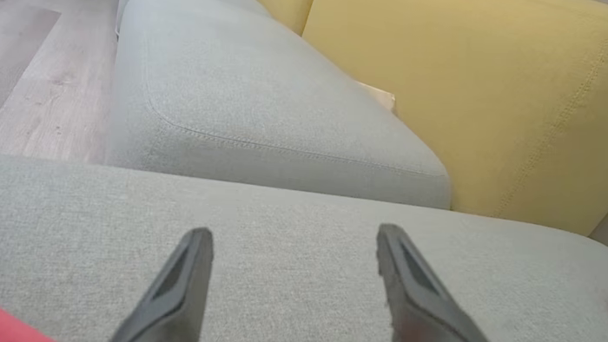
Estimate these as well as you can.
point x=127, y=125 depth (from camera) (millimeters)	600
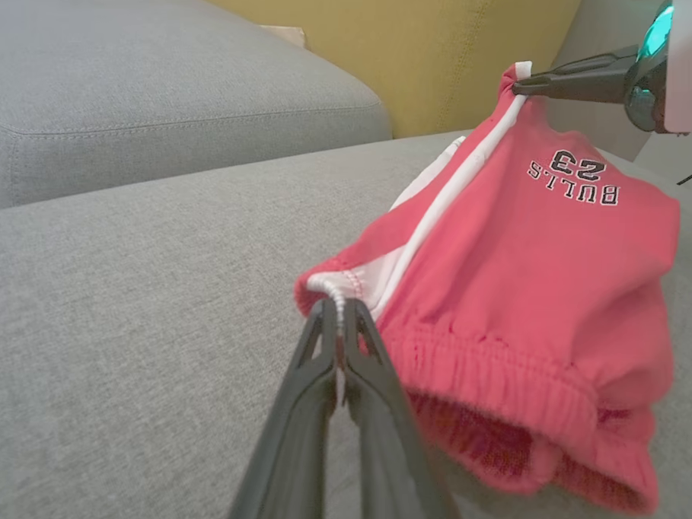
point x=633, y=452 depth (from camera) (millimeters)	111
